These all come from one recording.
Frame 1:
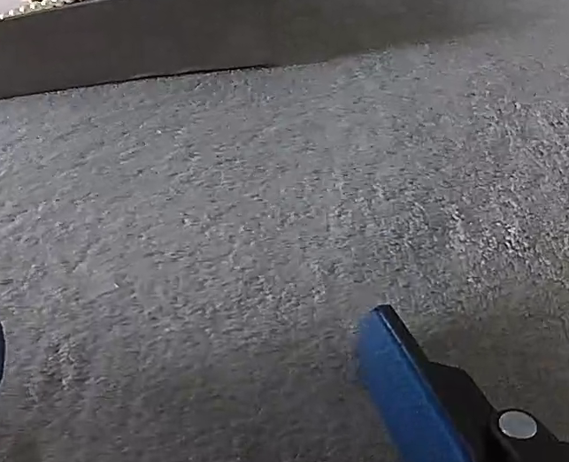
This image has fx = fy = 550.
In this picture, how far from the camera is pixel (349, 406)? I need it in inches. 4.7 inches
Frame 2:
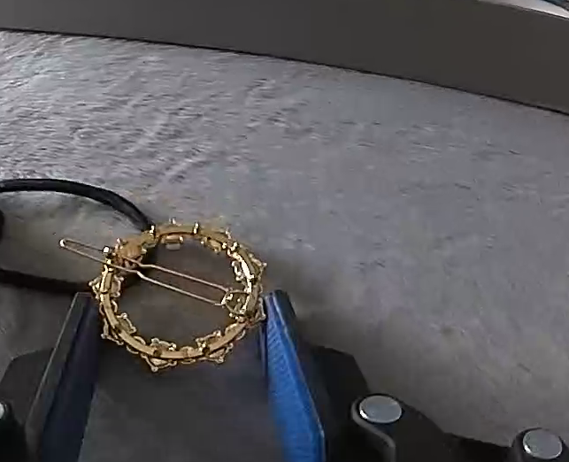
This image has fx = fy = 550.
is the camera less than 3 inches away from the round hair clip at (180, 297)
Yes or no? no
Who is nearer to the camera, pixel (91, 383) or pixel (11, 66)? pixel (91, 383)
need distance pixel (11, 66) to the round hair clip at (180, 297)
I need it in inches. 5.0 inches
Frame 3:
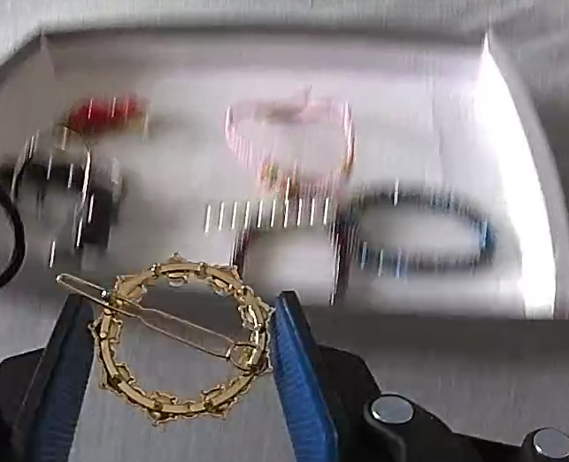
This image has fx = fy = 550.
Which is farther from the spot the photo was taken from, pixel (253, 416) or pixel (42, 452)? pixel (253, 416)
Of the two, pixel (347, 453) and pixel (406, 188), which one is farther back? pixel (406, 188)
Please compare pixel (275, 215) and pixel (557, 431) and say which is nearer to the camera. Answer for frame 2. pixel (557, 431)
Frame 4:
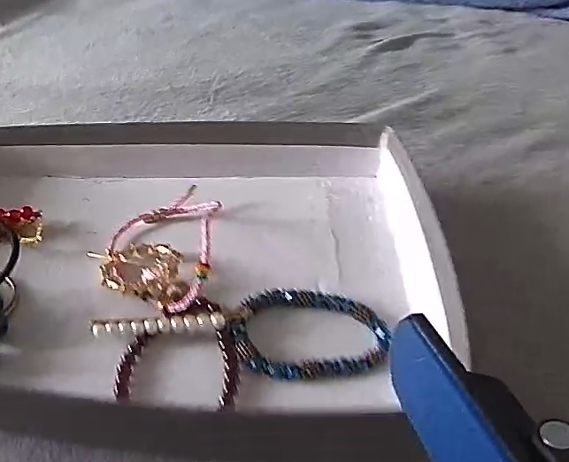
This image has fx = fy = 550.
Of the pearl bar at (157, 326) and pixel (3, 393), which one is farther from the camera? the pearl bar at (157, 326)
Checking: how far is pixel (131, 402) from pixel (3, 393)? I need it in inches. 1.8 inches
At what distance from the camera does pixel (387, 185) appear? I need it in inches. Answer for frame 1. 6.3 inches
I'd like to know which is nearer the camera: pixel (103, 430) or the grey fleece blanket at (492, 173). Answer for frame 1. pixel (103, 430)
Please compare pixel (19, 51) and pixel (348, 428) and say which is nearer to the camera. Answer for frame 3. pixel (348, 428)
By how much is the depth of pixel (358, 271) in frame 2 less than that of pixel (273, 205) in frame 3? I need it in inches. 4.4 inches
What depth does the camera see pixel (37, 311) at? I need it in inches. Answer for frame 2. 4.9 inches
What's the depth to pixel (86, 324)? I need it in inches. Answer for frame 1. 5.2 inches
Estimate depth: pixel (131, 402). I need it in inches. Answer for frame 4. 6.3 inches
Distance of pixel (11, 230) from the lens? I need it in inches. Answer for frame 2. 5.5 inches
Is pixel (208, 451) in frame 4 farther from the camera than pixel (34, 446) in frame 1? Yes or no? yes
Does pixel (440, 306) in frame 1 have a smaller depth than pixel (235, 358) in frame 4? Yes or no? yes
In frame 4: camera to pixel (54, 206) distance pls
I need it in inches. 11.9 inches
